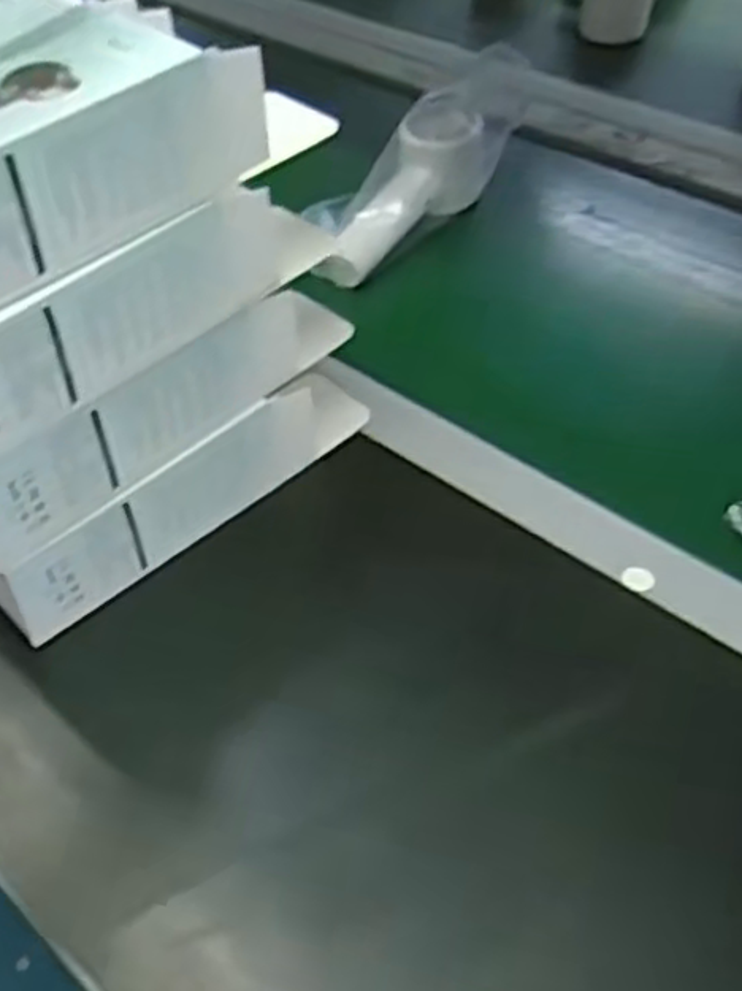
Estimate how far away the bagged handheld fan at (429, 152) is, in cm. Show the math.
Opposite edges: (312, 274), (528, 61)
Physical size: about 21.6 cm
Apparent size = sqrt((528 - 312)^2 + (274 - 61)^2) = 303 px
Focal length: about 1030 px
Distance = focal length * physical size / apparent size = 1030 * 21.6 / 303 = 73.4 cm
